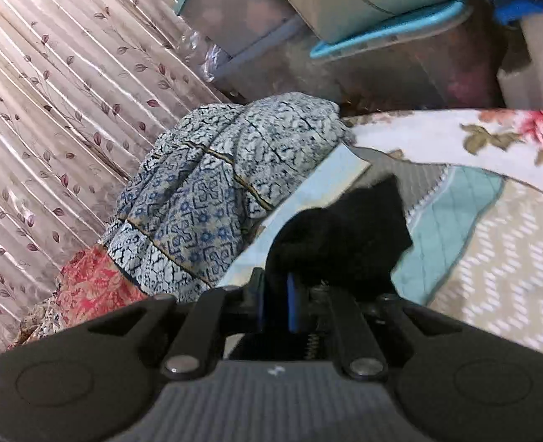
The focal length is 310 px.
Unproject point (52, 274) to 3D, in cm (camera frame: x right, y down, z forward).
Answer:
(-87.2, 23.1, 100.8)

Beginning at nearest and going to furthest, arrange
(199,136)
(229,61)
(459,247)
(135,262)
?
(459,247) < (135,262) < (199,136) < (229,61)

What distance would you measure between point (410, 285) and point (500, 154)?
0.638 feet

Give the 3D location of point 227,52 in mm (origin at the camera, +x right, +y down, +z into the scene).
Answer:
(-161, -606, 1004)

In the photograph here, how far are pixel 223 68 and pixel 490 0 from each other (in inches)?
36.80

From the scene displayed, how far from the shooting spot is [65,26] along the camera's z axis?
83.3 centimetres

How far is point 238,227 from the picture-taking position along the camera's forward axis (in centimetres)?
61.5

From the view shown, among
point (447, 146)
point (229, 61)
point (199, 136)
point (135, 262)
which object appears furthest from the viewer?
point (229, 61)

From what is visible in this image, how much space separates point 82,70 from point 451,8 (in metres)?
1.19

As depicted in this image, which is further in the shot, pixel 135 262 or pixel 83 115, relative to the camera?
pixel 83 115

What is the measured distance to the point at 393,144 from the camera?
1.487ft

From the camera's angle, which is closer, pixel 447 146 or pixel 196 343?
pixel 196 343

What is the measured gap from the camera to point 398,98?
54.1 cm

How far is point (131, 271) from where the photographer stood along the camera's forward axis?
0.58 metres

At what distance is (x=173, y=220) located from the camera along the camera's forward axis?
61.1 cm

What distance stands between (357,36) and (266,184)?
0.34 metres

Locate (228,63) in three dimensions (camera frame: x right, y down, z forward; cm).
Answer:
(-15.1, -54.4, 97.8)

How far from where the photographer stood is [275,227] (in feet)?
1.78

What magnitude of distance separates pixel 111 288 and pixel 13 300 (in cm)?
85.0

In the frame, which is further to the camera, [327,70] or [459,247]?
[327,70]

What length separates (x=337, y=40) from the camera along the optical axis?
0.53m

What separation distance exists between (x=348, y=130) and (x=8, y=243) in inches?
49.46

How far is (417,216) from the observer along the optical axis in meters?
0.34
